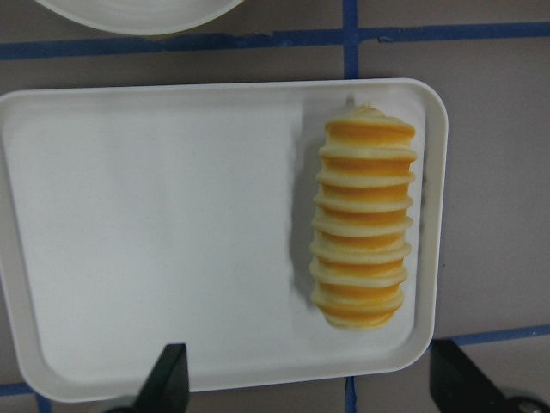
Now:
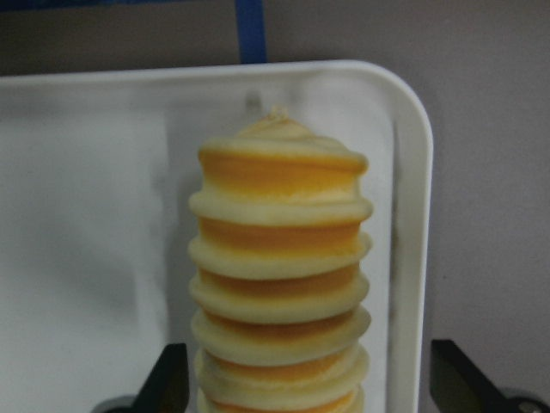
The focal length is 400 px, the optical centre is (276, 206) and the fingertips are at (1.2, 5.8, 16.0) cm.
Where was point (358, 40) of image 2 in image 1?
[408, 68]
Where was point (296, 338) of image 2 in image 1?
[377, 222]
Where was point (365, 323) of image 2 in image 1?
[410, 221]
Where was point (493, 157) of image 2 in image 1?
[481, 135]
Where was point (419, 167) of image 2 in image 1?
[440, 137]
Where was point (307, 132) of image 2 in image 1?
[384, 114]
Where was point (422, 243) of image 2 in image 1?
[441, 181]
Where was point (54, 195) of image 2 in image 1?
[240, 149]
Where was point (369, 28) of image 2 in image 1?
[414, 61]
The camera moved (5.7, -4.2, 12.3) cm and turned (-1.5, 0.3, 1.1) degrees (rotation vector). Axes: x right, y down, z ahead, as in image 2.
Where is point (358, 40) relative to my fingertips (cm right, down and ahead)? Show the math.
In image 1: (408, 68)
Lens distortion: small
Without the rotation = (408, 68) rotated by (1.5, -0.3, -1.1) degrees = (404, 54)
Shift in x = 404 − 358 = 46 px
Pixels from centre = 404 − 276 = 128 px
Depth = (focal length × move right − pixels from centre × move ahead) ÷ shift = (400 × 5.7 − 128 × 12.3) ÷ 46 = (2280 − 1574.4) ÷ 46 = 705.6 ÷ 46 = 15.3 cm
Right of the camera = (x − centre x) × depth ÷ focal length = (358 − 276) × 15.3 ÷ 400 = 3.1 cm
Down from the camera = (y − centre y) × depth ÷ focal length = (40 − 206) × 15.3 ÷ 400 = -6.3 cm
Offset = (right, down, depth) − fingertips = (3.1, -6.3, 15.3) − (1.2, 5.8, 16.0) = (1.9, -12.1, -0.7) cm
Between the fingers? no
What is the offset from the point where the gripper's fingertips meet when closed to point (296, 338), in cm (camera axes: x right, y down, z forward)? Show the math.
In image 1: (377, 222)
Lens distortion: small
Without the rotation = (377, 222) rotated by (1.5, -0.3, -1.1) degrees = (375, 210)
Shift in y = 210 − 338 = -128 px
Pixels from centre = 210 − 206 = 4 px
Depth = (focal length × move down − pixels from centre × move ahead) ÷ shift = (400 × (-4.2) − 4 × 12.3) ÷ (-128) = (-1680 − 49.2) ÷ (-128) = -1729.2 ÷ (-128) = 13.5 cm
Right of the camera = (x − centre x) × depth ÷ focal length = (296 − 276) × 13.5 ÷ 400 = 0.7 cm
Down from the camera = (y − centre y) × depth ÷ focal length = (338 − 206) × 13.5 ÷ 400 = 4.5 cm
Offset = (right, down, depth) − fingertips = (0.7, 4.5, 13.5) − (1.2, 5.8, 16.0) = (-0.5, -1.3, -2.5) cm
Between the fingers? maybe
